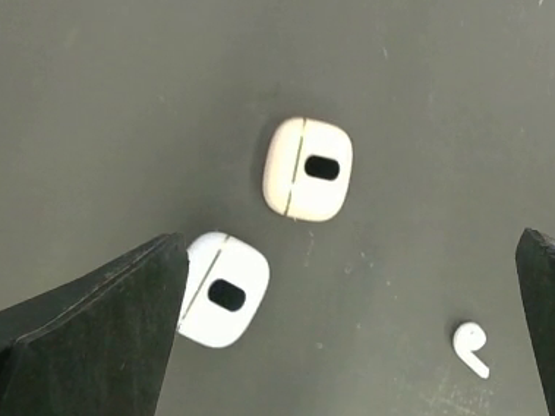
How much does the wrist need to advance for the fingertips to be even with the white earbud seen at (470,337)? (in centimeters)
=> 5.2 cm
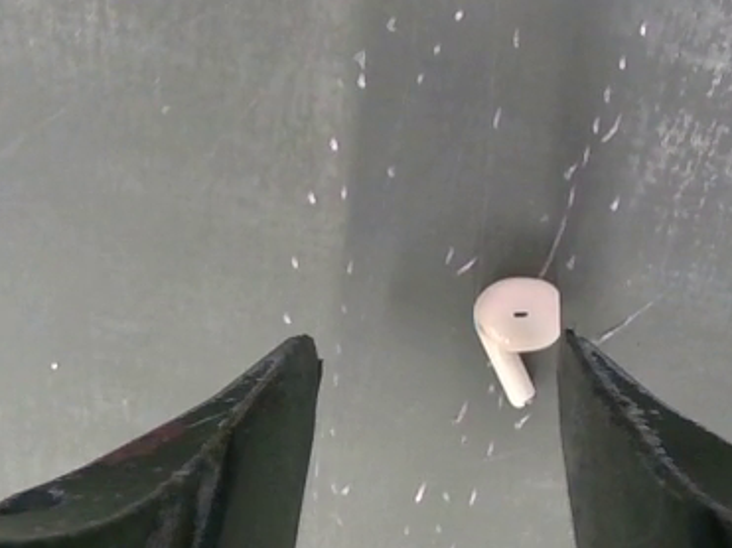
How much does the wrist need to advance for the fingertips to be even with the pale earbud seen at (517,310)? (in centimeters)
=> 1.1 cm
